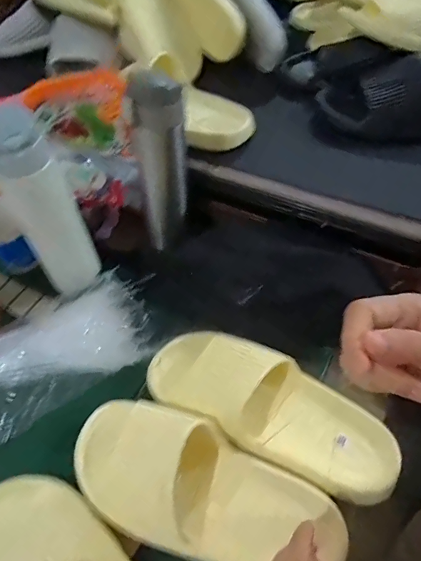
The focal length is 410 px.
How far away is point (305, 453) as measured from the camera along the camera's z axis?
1.239ft

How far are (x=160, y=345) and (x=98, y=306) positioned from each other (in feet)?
0.319

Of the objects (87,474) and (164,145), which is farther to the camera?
(164,145)

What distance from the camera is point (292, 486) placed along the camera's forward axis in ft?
1.187

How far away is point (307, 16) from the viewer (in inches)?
30.08

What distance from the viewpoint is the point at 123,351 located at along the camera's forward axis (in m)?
0.454

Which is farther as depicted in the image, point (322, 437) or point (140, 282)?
point (140, 282)

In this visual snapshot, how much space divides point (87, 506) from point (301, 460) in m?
0.196

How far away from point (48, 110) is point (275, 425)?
44.4 cm

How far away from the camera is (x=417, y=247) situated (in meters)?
0.461

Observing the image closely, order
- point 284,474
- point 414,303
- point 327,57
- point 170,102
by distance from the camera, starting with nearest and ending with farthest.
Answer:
point 414,303, point 284,474, point 170,102, point 327,57

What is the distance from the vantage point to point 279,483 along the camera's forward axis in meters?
0.365

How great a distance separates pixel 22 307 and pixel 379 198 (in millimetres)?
493

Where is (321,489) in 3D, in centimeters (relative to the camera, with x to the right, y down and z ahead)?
(9.7, 18.3, 35.9)

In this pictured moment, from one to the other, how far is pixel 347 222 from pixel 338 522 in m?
0.309

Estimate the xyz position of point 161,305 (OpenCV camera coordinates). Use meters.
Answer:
(-0.055, 0.028, 0.465)

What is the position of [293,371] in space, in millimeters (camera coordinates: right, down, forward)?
(86, 95, 427)

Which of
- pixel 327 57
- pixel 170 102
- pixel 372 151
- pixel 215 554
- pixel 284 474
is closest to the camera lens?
pixel 215 554

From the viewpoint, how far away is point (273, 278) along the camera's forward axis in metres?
0.444

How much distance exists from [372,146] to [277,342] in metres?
0.290

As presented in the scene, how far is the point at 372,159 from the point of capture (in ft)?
1.737

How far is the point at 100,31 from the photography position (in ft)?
2.138

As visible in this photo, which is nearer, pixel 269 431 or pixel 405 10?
pixel 269 431
